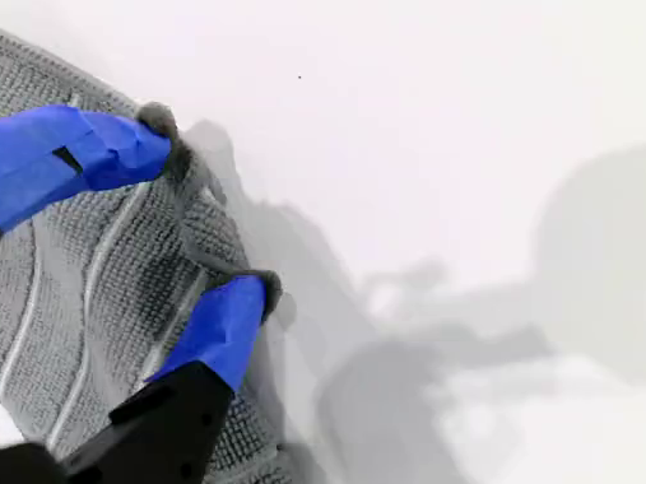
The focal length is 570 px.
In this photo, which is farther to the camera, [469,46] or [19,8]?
[19,8]

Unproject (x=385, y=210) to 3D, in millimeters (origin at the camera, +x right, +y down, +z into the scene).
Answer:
(15, -7, 137)

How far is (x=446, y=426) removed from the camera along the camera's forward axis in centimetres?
14.8

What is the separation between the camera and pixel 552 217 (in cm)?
12.2

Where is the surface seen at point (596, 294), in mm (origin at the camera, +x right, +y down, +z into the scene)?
(57, 11, 124)

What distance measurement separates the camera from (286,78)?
139 mm

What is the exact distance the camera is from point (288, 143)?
0.472 ft

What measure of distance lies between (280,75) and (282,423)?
0.10 metres

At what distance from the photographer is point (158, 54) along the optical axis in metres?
0.15

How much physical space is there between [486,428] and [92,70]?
145 millimetres

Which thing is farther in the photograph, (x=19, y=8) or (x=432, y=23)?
(x=19, y=8)

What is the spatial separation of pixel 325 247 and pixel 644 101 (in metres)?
0.08

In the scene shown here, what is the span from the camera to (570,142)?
0.12 m

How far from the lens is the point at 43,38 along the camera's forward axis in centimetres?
17.0

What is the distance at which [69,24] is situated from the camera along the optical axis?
0.532 feet

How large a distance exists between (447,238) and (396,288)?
0.02 m

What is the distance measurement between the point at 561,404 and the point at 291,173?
0.08 m

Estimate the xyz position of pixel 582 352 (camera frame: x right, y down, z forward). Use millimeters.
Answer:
(57, 24, 129)

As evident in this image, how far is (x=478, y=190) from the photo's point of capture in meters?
0.13

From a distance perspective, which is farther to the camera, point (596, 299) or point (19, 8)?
point (19, 8)

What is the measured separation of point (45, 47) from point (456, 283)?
5.47 inches
